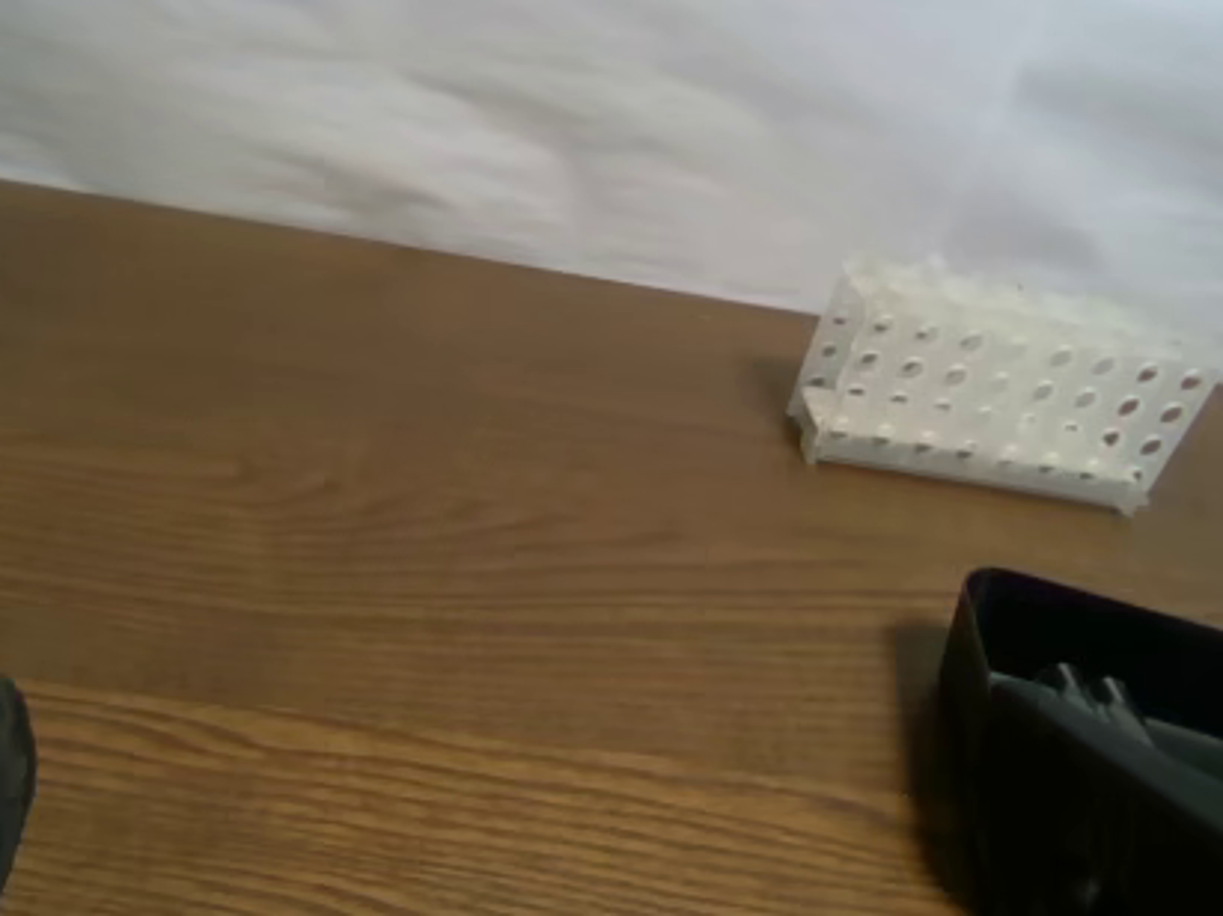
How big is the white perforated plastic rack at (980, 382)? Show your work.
Actual size ≈ 18.7 cm
Edges: (807, 355), (1192, 417)
Size in pixels = √((1192 − 807)² + (417 − 355)²) = 390 px
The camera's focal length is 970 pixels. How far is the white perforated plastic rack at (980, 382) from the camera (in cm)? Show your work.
Distance from the camera = focal length × actual size / size in pixels = 970 × 18.7 / 390 = 46.5 cm
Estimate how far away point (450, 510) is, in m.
0.405
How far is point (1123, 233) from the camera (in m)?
0.612
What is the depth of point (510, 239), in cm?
63.5
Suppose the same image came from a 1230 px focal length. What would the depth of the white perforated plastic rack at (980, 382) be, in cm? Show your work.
Distance from the camera = focal length × actual size / size in pixels = 1230 × 18.7 / 390 = 59.0 cm
